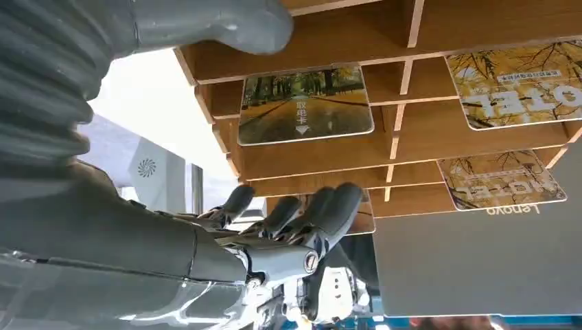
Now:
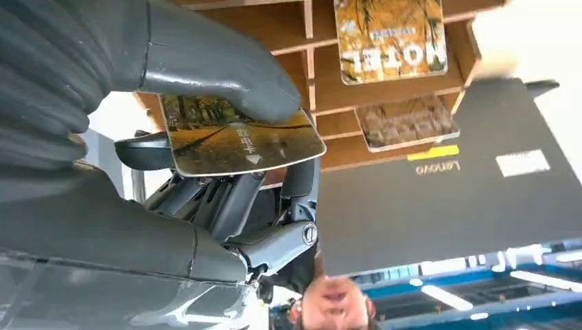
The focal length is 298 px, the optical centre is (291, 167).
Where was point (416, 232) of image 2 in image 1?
[490, 279]
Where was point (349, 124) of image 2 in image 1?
[428, 174]
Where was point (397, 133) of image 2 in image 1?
[489, 193]
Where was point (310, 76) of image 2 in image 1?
[396, 128]
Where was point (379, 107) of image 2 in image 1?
[465, 161]
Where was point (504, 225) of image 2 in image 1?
out of view
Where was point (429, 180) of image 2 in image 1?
[506, 222]
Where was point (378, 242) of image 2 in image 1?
[444, 285]
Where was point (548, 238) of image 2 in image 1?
out of view
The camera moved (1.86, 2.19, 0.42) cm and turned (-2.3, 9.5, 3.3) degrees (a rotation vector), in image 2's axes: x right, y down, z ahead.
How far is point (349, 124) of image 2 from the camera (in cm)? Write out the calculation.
Same point in image 1: (428, 174)
Lens distortion: small
Corrected for the turn = (428, 174) rotated by (2.3, -9.5, -3.3) degrees = (372, 156)
Disparity in y = 156 - 124 = 32 px
Pixels from centre = 156 - 167 = -11 px
Depth = (focal length × move down - pixels from centre × move ahead) / disparity = (298 × 2.19 - (-11) × 0.42) / 32 = (652.62 - (-4.62)) / 32 = 657.24 / 32 = 20.5 cm
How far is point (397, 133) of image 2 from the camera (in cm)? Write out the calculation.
Same point in image 1: (489, 193)
Lens distortion: small
Corrected for the turn = (489, 193) rotated by (2.3, -9.5, -3.3) degrees = (425, 170)
Disparity in y = 170 - 133 = 37 px
Pixels from centre = 170 - 167 = 3 px
Depth = (focal length × move down - pixels from centre × move ahead) / disparity = (298 × 2.19 - 3 × 0.42) / 37 = (652.62 - 1.26) / 37 = 651.36 / 37 = 17.6 cm
